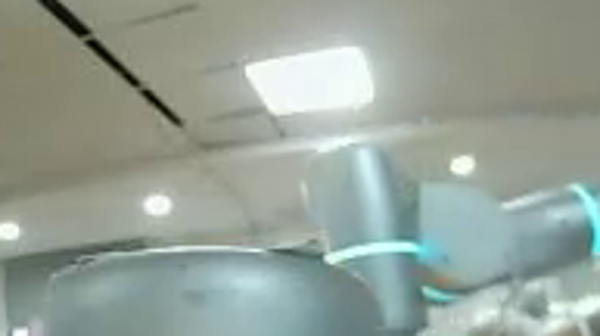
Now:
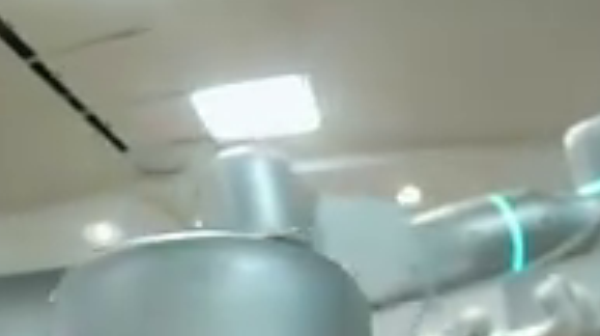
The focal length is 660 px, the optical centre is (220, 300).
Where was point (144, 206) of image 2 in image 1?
[201, 180]
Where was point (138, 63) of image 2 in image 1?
[193, 38]
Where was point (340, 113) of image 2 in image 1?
[398, 84]
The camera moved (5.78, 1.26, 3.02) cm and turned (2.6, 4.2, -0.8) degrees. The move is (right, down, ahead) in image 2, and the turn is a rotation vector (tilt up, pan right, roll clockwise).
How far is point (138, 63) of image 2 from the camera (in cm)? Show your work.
Same point in image 1: (193, 38)
Lens distortion: too large to triangulate
Estimated depth ≈ 297.8 cm
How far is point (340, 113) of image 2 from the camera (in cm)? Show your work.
Same point in image 1: (398, 84)
Lens distortion: too large to triangulate
Estimated depth ≈ 354.5 cm
